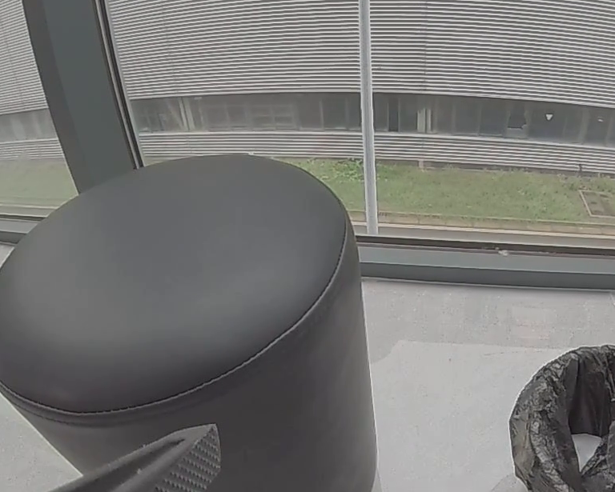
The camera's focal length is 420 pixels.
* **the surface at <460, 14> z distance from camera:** 0.64 m
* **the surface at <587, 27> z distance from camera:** 0.57 m
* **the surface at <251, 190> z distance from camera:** 0.37 m
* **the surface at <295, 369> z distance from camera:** 0.26 m
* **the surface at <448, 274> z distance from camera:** 0.87 m
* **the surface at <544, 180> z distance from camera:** 0.77 m
